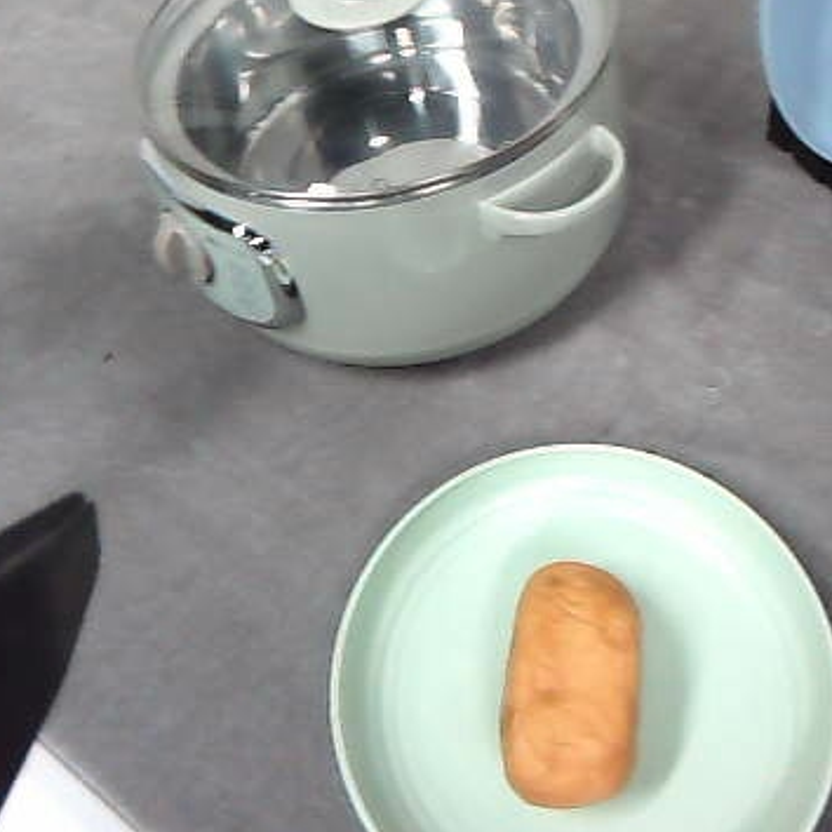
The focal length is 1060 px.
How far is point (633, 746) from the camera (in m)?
0.39
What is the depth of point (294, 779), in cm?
43.3
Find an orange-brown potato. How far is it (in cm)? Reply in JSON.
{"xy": [576, 642], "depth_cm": 40.0}
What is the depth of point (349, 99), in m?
0.62
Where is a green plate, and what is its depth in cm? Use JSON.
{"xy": [743, 694], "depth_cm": 42.6}
